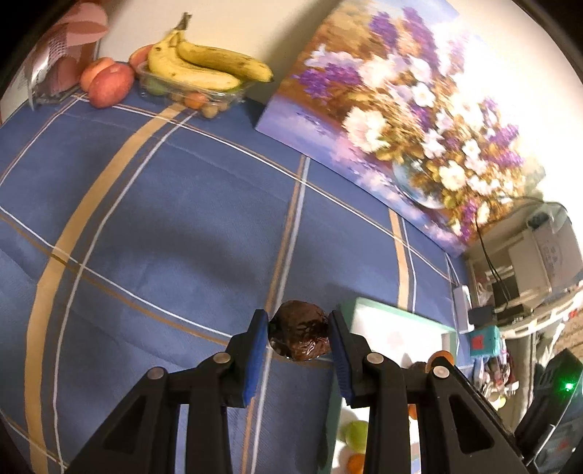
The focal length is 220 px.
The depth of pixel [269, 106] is 0.275 meters.
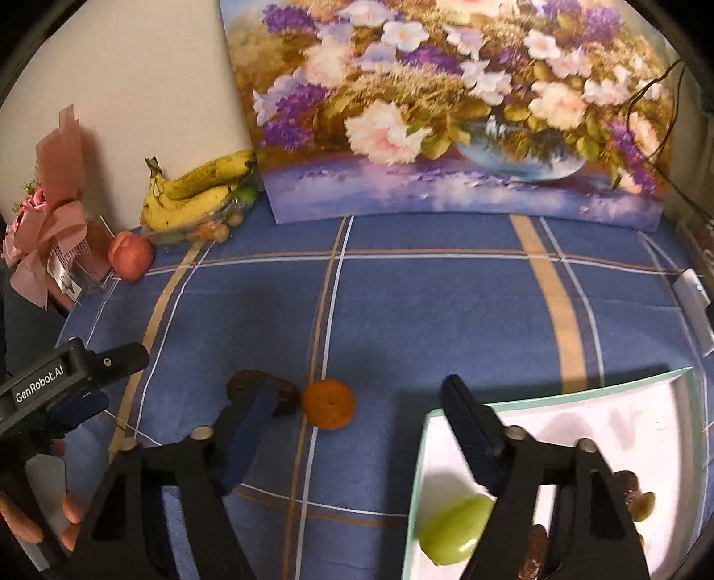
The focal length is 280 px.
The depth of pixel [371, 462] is 0.162 meters.
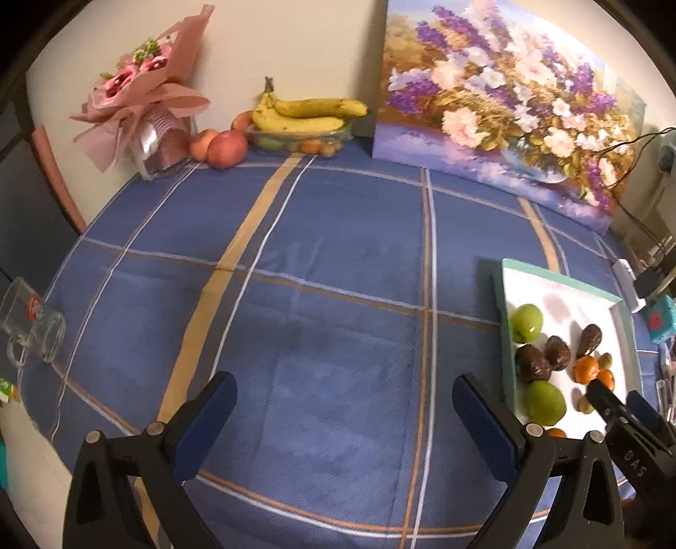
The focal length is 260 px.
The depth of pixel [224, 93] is 0.377 meters.
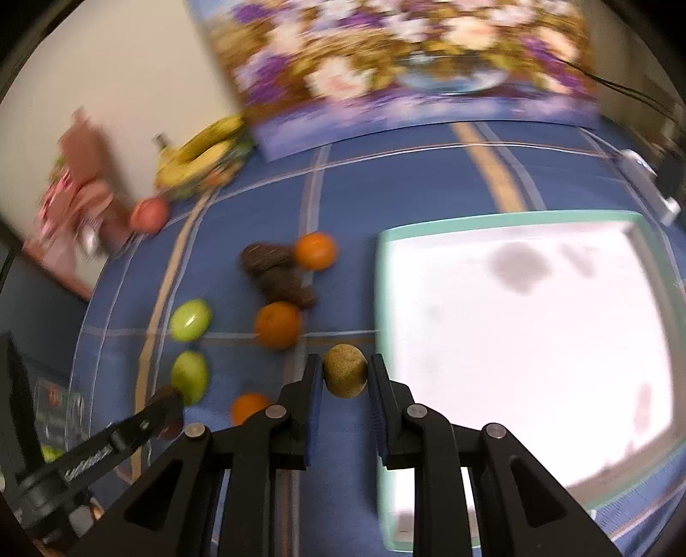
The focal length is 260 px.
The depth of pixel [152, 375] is 0.251 meters.
